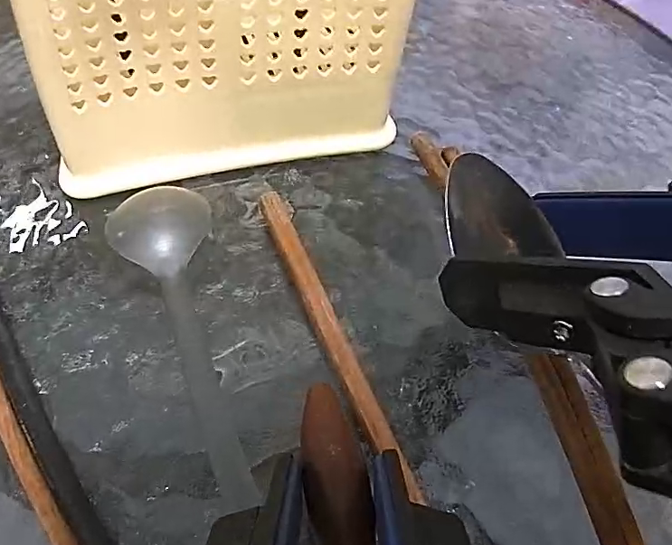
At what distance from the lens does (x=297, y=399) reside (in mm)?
146

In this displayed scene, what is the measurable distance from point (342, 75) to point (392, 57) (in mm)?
20

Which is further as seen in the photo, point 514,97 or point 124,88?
point 514,97

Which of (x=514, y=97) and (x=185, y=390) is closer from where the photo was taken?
(x=185, y=390)

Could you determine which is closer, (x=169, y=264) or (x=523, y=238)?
(x=523, y=238)

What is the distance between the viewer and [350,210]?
0.641 feet

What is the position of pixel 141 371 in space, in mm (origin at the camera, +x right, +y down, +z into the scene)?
(-55, 27, 147)

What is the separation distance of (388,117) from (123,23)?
110 mm

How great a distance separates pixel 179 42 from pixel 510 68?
195mm

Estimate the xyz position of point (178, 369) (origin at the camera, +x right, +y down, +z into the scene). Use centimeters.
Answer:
(-4.4, 2.6, 14.9)

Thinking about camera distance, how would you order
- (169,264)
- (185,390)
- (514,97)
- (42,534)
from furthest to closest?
(514,97), (169,264), (185,390), (42,534)

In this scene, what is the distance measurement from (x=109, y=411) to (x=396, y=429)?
0.255ft

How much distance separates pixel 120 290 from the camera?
16.5 cm

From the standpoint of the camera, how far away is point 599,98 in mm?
275

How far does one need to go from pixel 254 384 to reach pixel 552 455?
0.085 meters

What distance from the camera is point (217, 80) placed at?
0.569ft

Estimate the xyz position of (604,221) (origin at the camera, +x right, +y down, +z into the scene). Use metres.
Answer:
(0.070, -0.014, 0.134)

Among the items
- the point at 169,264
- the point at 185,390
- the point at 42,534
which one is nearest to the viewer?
the point at 42,534

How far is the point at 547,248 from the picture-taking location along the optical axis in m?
0.134

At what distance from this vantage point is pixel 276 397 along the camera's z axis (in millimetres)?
146

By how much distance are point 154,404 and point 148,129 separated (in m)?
0.094

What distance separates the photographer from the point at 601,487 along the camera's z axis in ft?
0.406

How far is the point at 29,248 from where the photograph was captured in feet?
0.573
